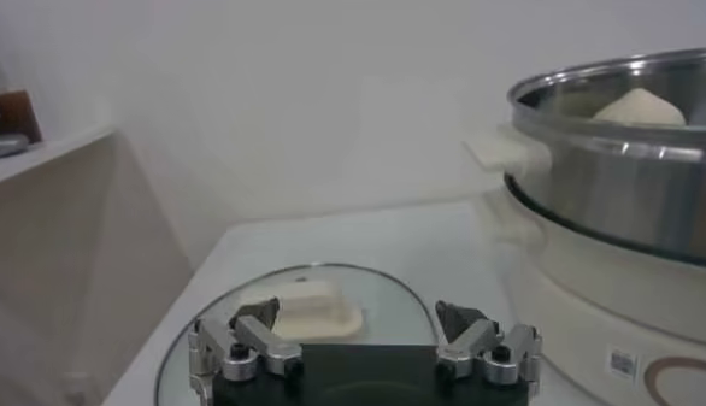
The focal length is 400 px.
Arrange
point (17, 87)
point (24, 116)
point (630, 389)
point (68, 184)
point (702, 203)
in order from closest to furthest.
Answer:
point (702, 203), point (630, 389), point (24, 116), point (17, 87), point (68, 184)

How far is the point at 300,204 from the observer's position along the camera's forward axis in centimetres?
68.6

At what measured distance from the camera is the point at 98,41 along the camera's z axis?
59.7 centimetres

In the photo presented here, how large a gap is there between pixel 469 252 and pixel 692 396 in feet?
0.937

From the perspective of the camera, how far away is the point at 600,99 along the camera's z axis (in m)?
0.392

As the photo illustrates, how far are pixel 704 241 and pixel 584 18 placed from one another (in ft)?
1.493

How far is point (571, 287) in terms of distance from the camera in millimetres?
283

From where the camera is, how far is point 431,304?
436mm

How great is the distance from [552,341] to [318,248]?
0.340m

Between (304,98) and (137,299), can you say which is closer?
(304,98)

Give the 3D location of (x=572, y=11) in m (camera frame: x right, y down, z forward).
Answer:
(0.298, -0.259, 0.544)

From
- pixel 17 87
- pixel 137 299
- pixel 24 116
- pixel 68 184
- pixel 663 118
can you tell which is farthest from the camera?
pixel 137 299

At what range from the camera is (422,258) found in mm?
520

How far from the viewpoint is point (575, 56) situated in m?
0.565

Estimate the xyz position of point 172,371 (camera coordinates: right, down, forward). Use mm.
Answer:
(-184, 172, 395)

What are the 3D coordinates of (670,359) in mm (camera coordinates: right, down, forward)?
(193, 95, 241)

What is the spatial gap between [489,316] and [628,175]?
0.747 ft

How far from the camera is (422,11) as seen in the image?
556 millimetres

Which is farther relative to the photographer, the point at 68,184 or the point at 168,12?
the point at 68,184

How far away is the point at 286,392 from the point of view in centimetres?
13.2

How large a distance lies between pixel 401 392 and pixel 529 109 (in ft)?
0.719

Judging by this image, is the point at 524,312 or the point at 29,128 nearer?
the point at 524,312

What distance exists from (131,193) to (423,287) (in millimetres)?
547
